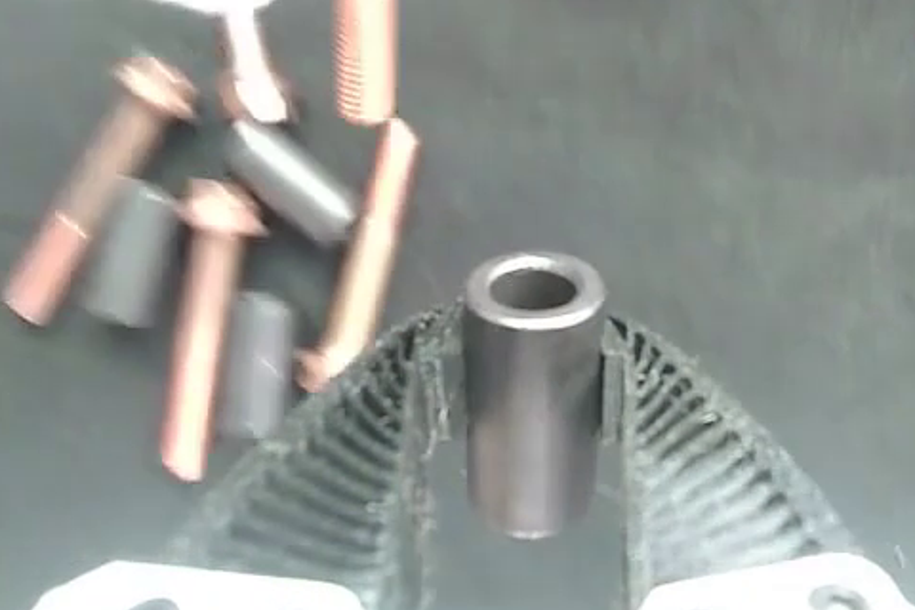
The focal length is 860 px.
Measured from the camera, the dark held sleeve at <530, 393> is 11.6 cm away.
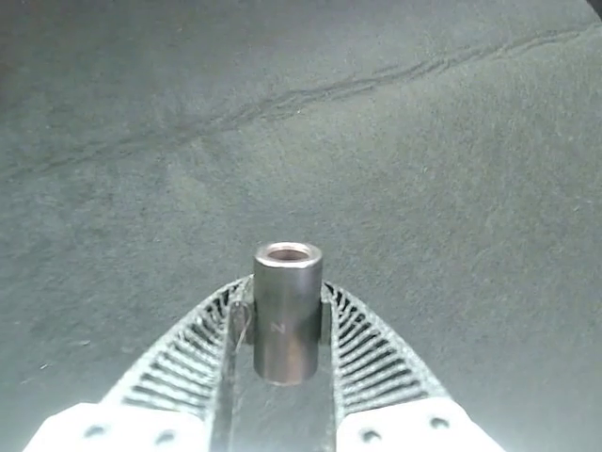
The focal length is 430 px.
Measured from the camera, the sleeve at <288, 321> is 11.8 cm away.
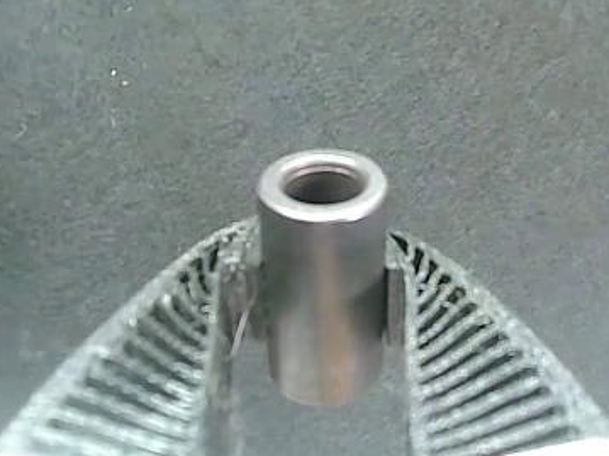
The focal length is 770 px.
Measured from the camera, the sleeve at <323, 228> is 10.9 cm away.
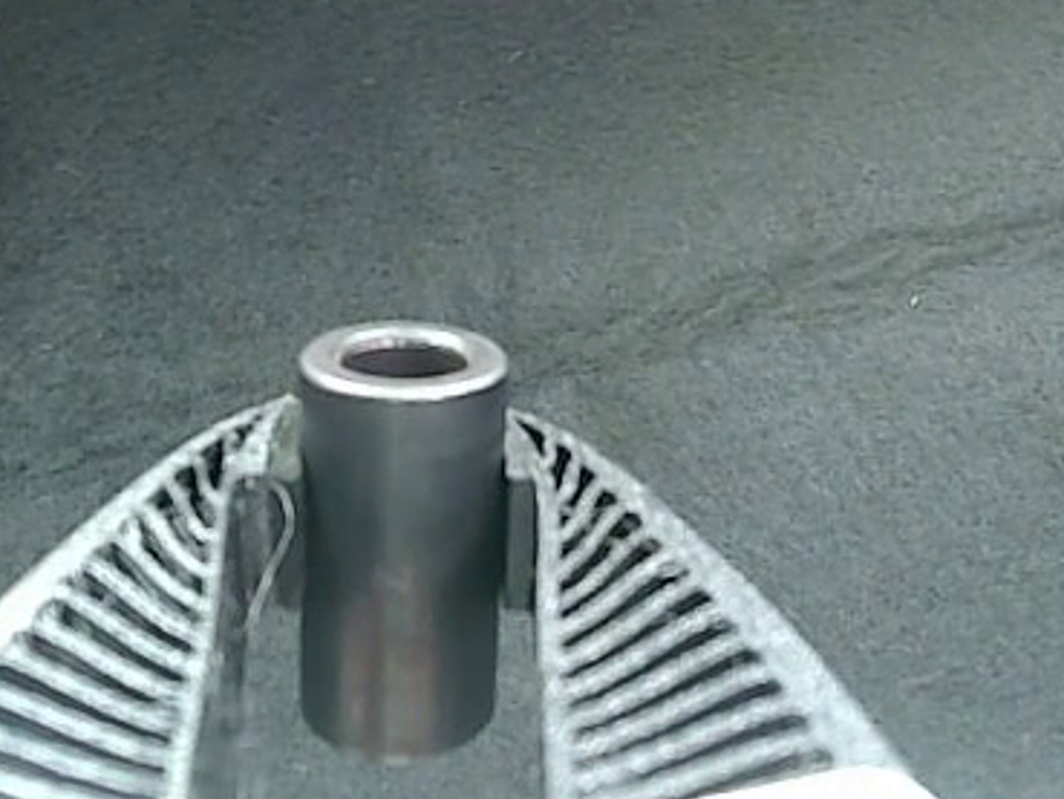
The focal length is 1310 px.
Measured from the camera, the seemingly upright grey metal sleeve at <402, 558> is 11.7 cm away.
